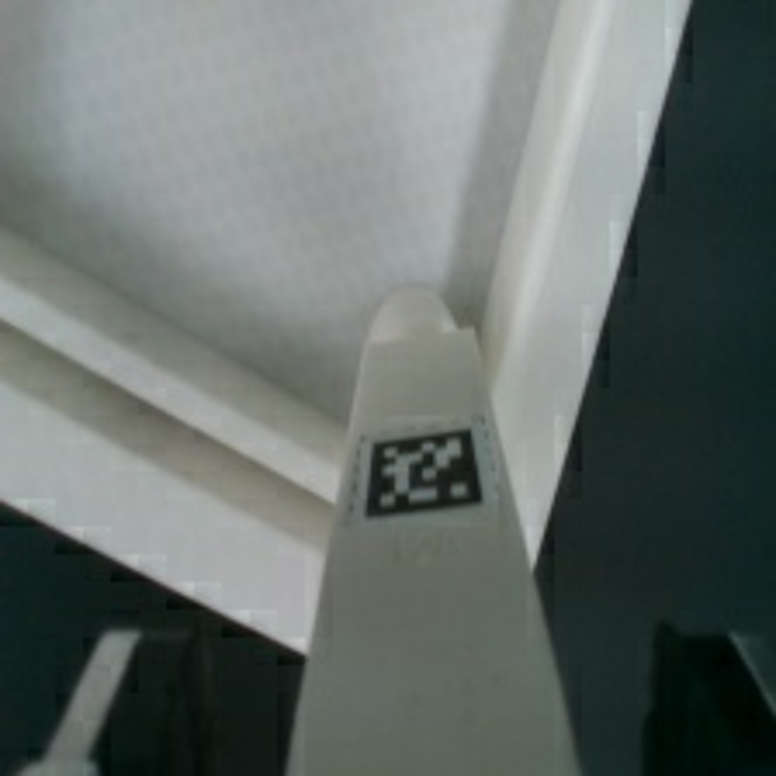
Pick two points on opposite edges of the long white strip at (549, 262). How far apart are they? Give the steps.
Physical span ≈ 3.1 cm
Edges: (505, 251), (612, 279)
Apparent span = sqrt((612 - 505)^2 + (279 - 251)^2) = 111 px
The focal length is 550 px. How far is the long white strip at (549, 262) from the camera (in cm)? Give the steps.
Distance from the camera = focal length * physical span / apparent span = 550 * 3.1 / 111 = 15.4 cm
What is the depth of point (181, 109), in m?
0.168
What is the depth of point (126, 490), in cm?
16.1
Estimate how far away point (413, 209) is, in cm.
17.8
